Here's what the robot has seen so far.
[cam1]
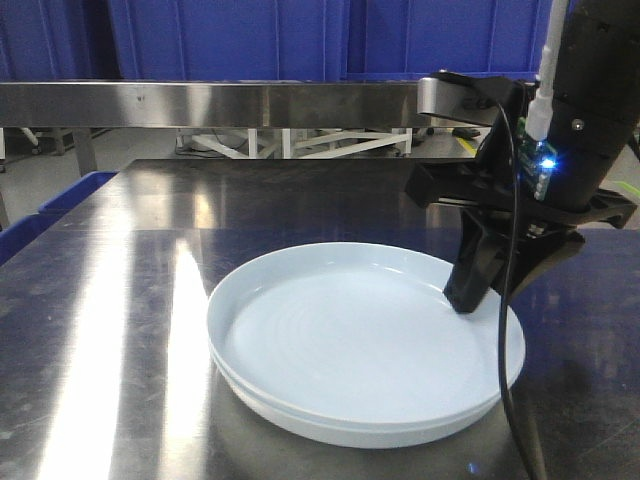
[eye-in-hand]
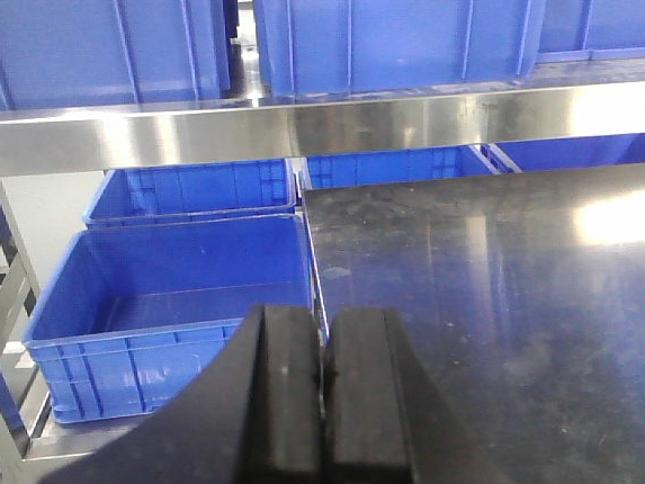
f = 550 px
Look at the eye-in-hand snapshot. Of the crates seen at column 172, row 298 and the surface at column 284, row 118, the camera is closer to the surface at column 284, row 118.
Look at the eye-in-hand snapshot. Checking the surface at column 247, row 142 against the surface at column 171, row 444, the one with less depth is the surface at column 171, row 444.
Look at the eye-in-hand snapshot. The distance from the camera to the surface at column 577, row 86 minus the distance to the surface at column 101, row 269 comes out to -464 mm.
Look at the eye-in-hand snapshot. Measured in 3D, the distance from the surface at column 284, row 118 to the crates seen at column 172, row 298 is 638 mm.
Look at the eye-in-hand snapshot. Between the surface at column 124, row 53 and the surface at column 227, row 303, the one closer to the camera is the surface at column 124, row 53.
